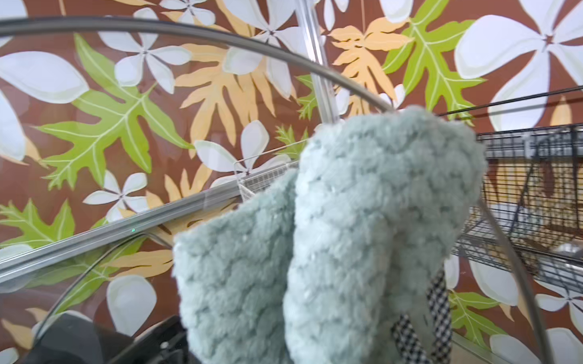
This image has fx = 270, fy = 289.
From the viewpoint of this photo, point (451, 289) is 21.1 inches away.
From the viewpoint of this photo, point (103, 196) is 21.3 inches away.
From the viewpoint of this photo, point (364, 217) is 2.5 inches away.
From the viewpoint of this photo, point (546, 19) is 11.5 inches away.
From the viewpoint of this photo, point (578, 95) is 11.1 inches away.
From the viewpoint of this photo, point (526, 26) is 12.2 inches away.
